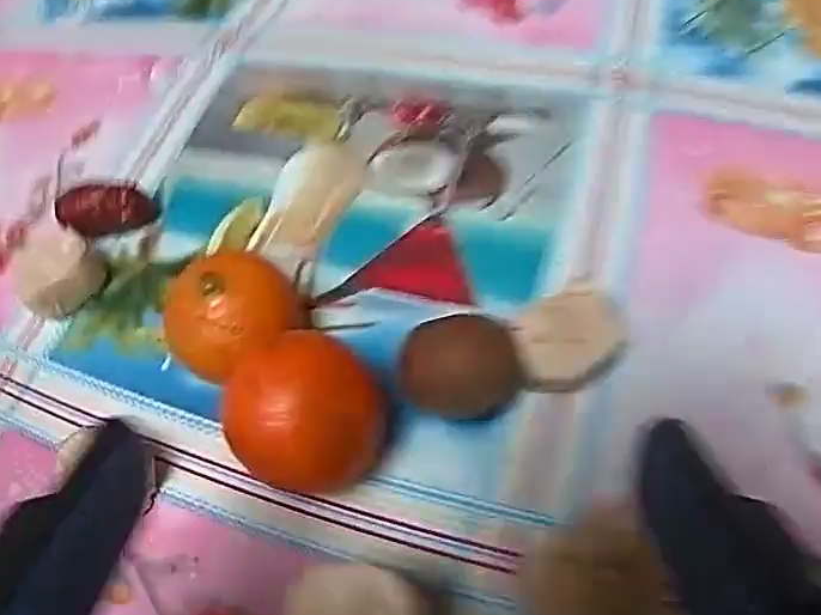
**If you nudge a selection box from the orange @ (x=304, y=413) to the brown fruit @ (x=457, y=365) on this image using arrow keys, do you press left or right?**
right

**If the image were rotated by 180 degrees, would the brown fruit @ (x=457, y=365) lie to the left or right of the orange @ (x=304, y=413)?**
left

